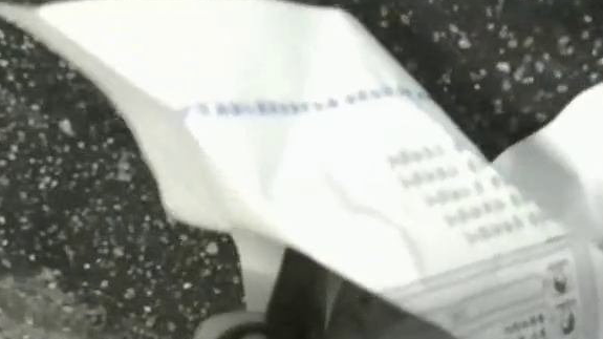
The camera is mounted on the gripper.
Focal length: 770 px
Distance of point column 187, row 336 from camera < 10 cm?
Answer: No
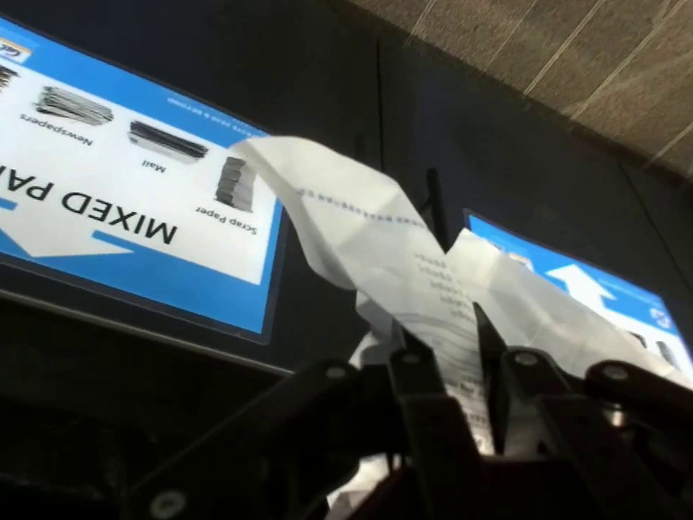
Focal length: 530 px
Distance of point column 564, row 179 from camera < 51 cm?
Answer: No
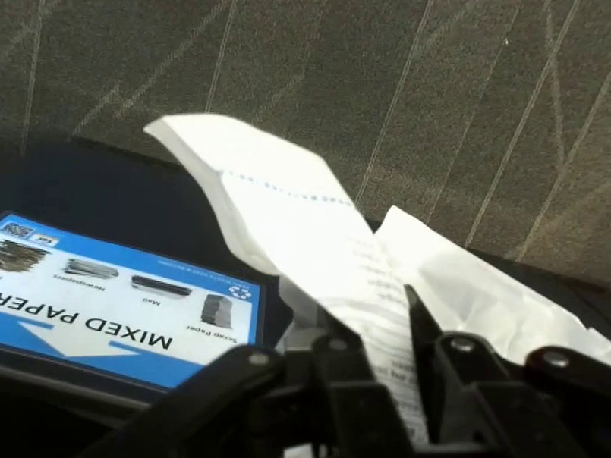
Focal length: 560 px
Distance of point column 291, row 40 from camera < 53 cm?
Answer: No
